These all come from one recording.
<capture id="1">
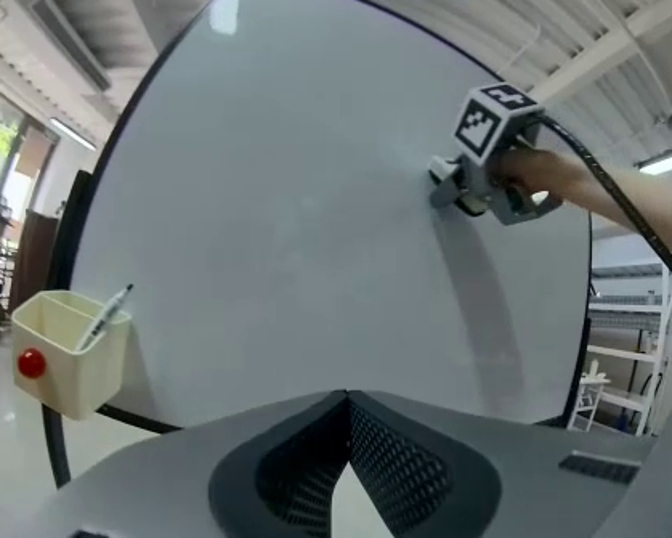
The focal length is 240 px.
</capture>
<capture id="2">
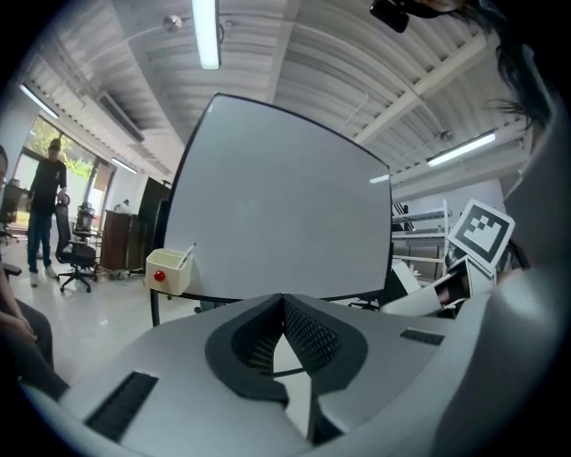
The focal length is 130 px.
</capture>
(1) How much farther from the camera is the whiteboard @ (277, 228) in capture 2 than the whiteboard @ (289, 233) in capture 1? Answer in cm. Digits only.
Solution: 17.4
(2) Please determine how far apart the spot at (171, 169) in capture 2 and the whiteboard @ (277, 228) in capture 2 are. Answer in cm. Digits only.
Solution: 421.9
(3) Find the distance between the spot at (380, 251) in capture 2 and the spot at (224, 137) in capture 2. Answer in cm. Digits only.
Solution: 96.1
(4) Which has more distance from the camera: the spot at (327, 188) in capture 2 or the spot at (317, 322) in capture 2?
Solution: spot at (327, 188) in capture 2
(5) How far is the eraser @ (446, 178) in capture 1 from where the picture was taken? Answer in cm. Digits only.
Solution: 31.2
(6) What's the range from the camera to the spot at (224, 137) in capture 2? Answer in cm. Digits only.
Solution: 44.0
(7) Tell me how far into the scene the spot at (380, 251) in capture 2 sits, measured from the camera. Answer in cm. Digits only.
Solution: 68.2
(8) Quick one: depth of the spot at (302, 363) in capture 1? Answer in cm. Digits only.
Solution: 31.1
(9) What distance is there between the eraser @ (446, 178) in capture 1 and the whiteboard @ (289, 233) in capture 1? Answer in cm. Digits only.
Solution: 23.2
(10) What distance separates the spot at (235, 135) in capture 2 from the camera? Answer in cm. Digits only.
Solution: 45.3
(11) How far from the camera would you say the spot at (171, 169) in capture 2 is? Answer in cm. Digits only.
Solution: 287.8
